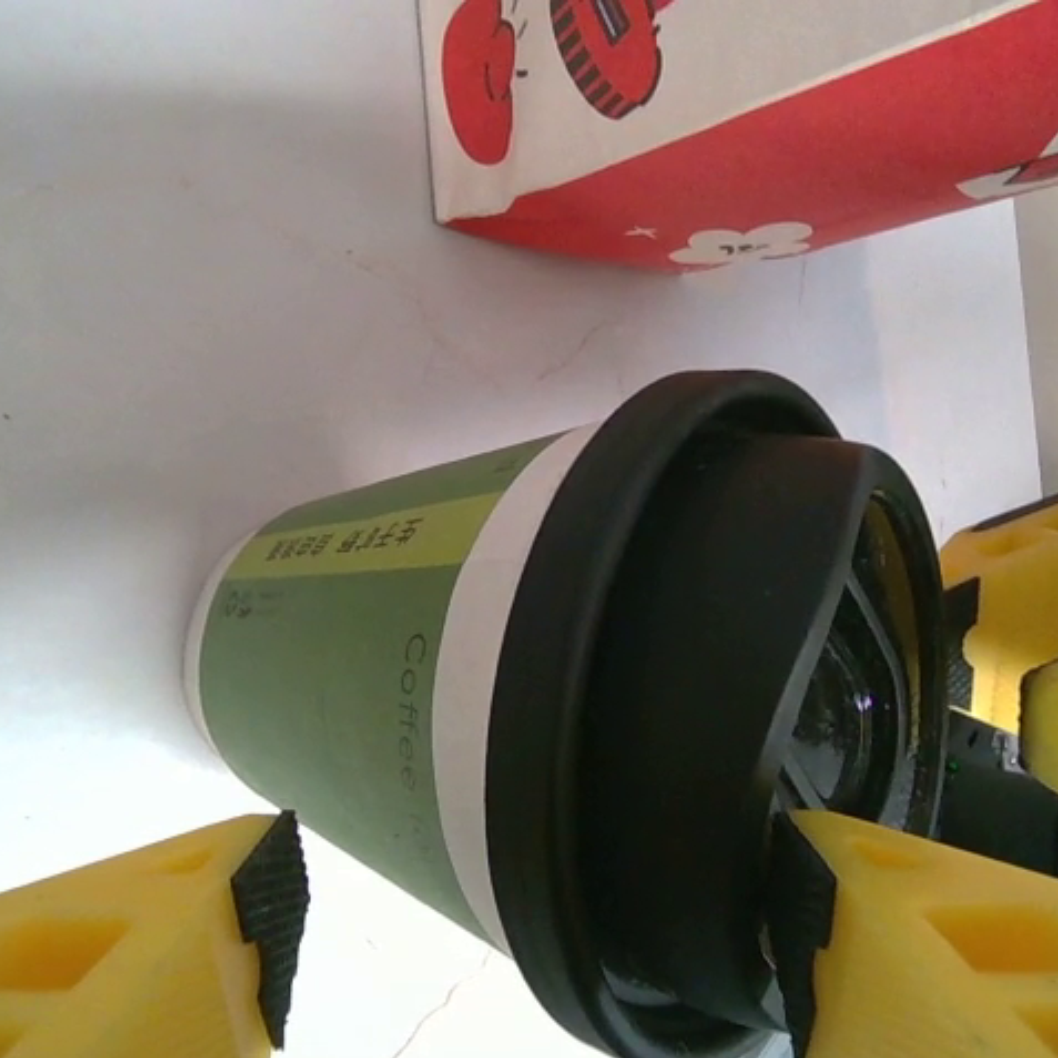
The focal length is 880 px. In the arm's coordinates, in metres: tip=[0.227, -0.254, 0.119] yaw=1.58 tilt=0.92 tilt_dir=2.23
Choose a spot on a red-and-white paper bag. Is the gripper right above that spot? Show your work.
Red-and-white paper bag: pixel (870, 156)
Going straight down, the gripper lands at: (530, 855)
Gap right in the image ~ 0.100 m
Gap up in the image ~ 0.112 m
Image right, in the arm's axes = (cos(yaw), sin(yaw)) = (cos(1.58), sin(1.58)) = (-0.009, 1.000)
Image up, in the arm's axes = (-sin(yaw), cos(yaw)) = (-1.000, -0.009)
Move = gap right * image right + gap up * image up = 0.100 * (-0.009, 1.000) + 0.112 * (-1.000, -0.009) = (-0.113, 0.099) m
Target = tip + move = (0.227, -0.254) + (-0.113, 0.099) = (0.114, -0.155) m
Distance to move = sqrt((-0.113)**2 + 0.099**2) = 0.150 m
Lined up (within 0.02 m)? 0.150 >= 0.02, so no
